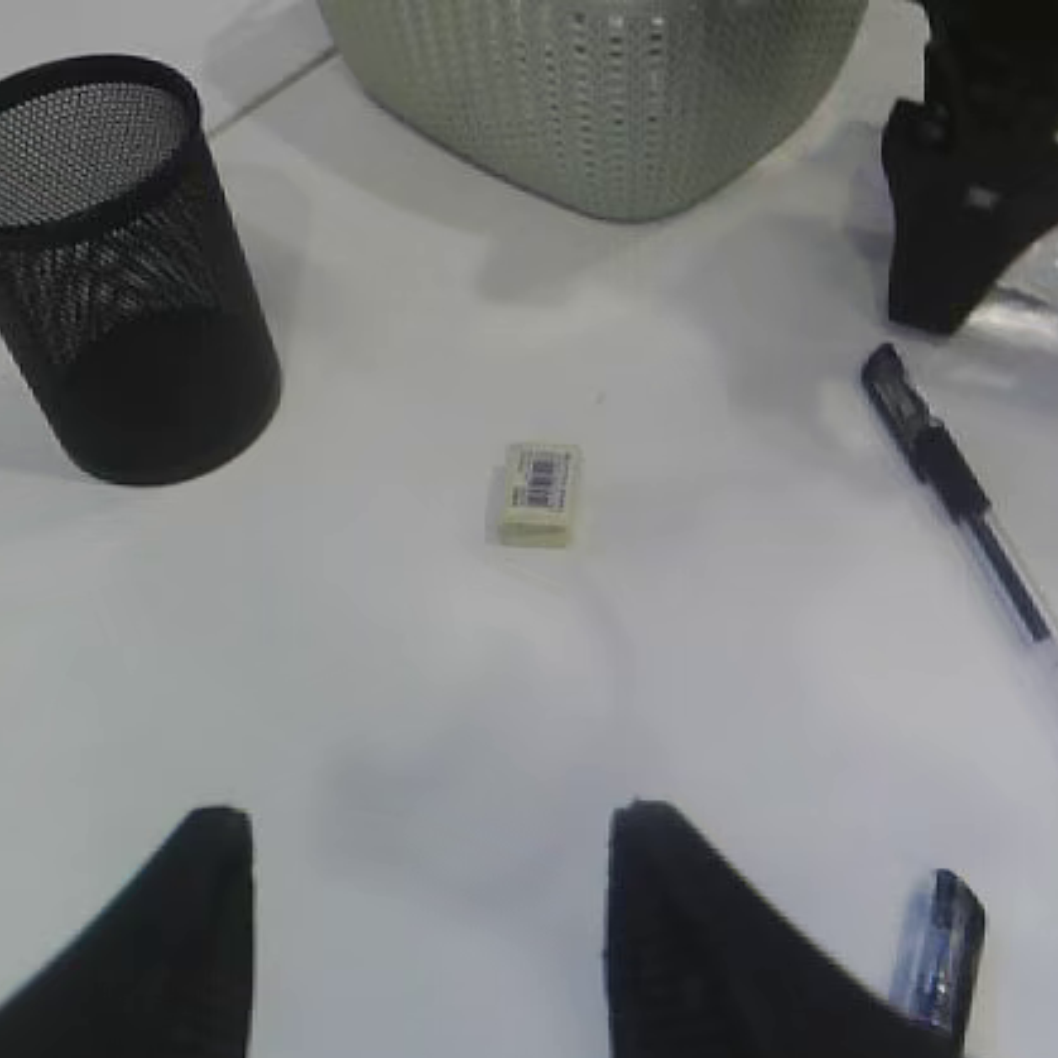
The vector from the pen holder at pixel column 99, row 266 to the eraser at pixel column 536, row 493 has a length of 0.14 metres.
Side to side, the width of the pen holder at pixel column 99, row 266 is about 0.08 metres.
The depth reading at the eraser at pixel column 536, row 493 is 0.37 metres.
